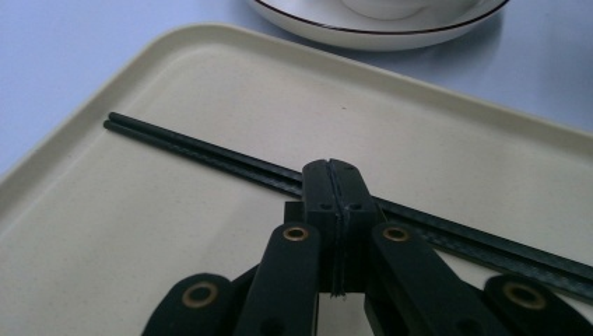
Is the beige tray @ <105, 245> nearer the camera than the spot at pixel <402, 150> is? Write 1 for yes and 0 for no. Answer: 1
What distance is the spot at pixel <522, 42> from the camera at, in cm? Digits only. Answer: 17.6
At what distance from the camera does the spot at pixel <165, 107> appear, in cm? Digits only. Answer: 15.2
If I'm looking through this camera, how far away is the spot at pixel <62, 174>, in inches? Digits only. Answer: 5.2
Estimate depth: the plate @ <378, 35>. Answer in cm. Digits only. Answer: 14.0
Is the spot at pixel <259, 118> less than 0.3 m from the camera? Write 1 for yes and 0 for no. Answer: 1
